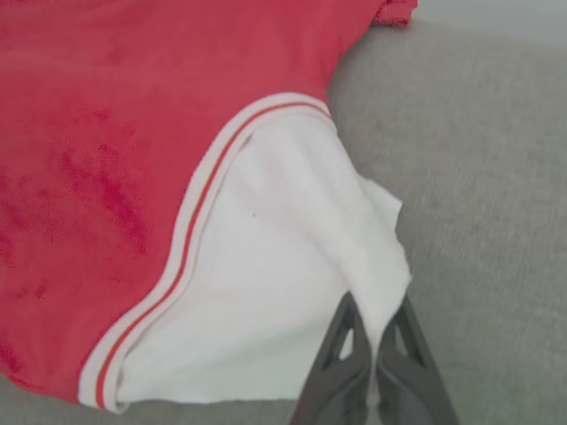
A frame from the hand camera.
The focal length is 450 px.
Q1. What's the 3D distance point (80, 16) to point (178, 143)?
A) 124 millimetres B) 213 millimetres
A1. A

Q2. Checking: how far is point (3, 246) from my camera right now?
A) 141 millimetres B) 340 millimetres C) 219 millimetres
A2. C

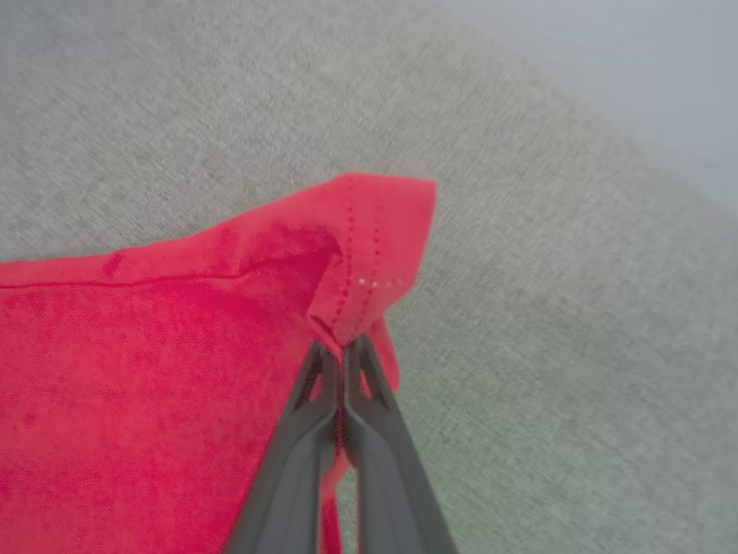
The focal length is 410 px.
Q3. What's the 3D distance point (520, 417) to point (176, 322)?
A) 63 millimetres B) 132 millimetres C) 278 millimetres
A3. B

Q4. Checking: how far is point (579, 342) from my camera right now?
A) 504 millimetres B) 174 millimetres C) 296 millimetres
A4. B

